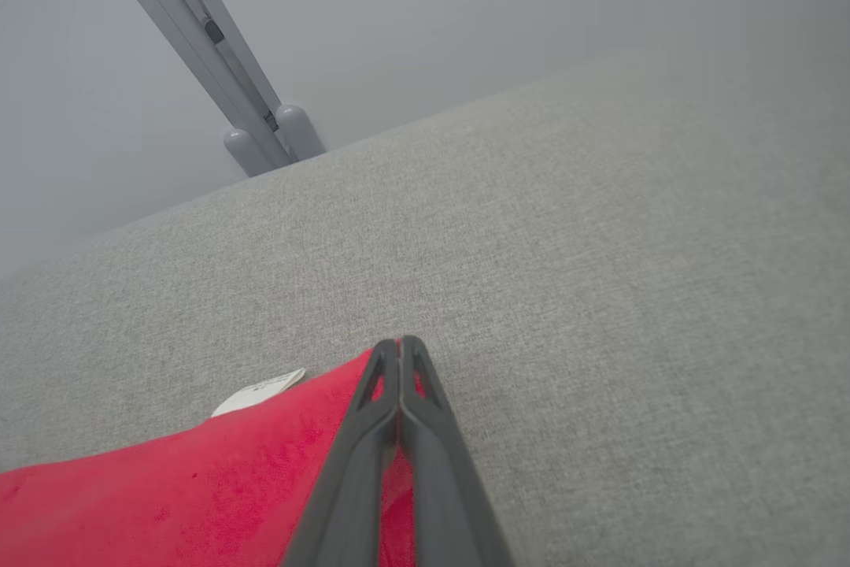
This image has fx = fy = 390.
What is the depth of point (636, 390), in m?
0.129
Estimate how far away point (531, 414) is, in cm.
13.4
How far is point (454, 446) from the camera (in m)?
0.068
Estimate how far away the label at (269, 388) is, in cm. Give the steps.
True size ≈ 4.3 cm
Opposite edges: (214, 409), (305, 375)
Size in pixels = √((305 − 214)² + (409 − 375)²) = 97 px
Depth = focal length × true size ÷ size in pixels = 390 × 4.3 ÷ 97 = 17.3 cm
